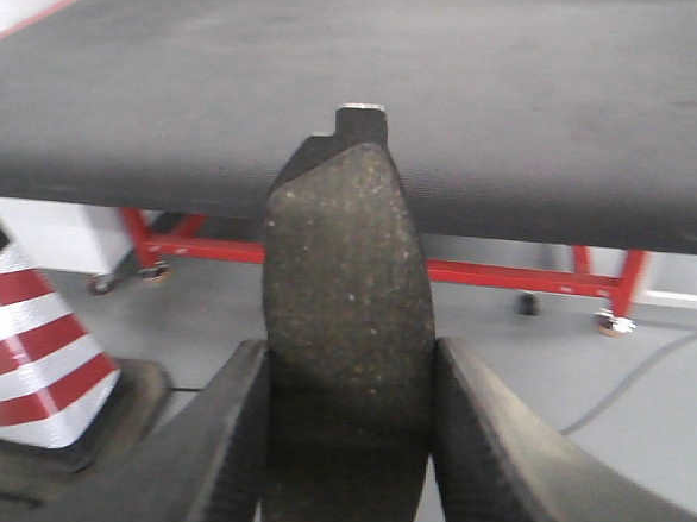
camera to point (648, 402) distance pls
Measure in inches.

49.9 in

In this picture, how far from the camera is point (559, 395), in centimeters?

130.0 cm

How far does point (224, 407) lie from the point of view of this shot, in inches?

3.6 in

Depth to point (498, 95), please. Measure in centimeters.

76.1 cm

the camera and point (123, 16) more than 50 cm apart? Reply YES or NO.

YES

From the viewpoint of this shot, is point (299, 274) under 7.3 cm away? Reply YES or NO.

NO

